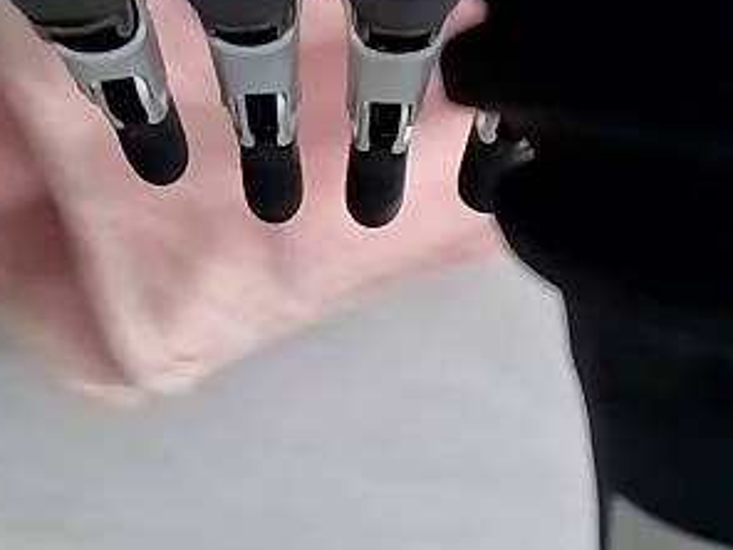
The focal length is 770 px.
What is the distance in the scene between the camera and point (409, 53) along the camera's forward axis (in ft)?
0.48

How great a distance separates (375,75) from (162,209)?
0.792ft

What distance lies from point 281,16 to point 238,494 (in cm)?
41.3

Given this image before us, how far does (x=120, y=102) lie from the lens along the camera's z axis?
0.19 meters

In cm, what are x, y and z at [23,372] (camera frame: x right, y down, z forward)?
(-20.4, 5.8, 45.1)

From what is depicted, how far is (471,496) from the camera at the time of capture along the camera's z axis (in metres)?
0.59

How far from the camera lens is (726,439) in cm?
6.2

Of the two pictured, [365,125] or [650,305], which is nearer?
[650,305]

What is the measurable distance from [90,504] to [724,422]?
1.706 ft

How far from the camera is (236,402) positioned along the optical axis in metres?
0.49

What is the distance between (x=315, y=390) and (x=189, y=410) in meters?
0.08

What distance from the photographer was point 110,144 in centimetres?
35.6

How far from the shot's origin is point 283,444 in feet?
1.71

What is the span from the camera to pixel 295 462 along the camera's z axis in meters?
0.53

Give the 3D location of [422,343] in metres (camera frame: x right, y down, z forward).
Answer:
(0.036, 0.045, 0.502)

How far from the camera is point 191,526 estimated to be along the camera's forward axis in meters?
0.54

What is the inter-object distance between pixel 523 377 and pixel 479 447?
65mm

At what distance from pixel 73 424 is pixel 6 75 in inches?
8.92

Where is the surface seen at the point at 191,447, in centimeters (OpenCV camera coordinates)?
(-11.6, 11.5, 50.5)
